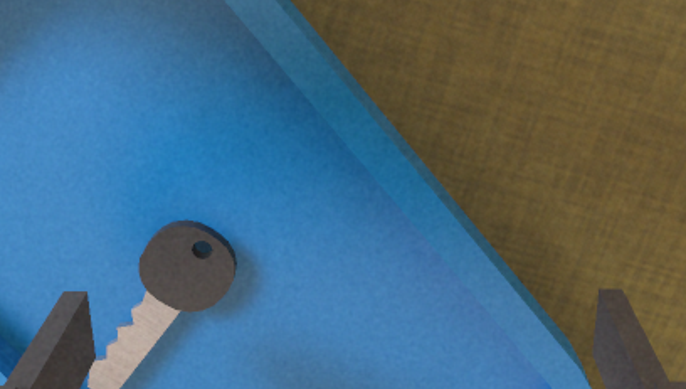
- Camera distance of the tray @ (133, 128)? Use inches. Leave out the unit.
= 6.8
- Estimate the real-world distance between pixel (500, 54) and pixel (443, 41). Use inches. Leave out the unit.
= 0.4
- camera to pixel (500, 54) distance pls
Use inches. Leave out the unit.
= 6.6
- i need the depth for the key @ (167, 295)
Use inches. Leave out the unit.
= 7.2
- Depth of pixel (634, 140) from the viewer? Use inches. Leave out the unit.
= 6.8
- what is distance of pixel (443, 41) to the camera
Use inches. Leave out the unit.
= 6.6
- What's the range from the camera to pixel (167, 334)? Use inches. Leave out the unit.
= 7.4
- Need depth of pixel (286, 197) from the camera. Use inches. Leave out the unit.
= 7.0
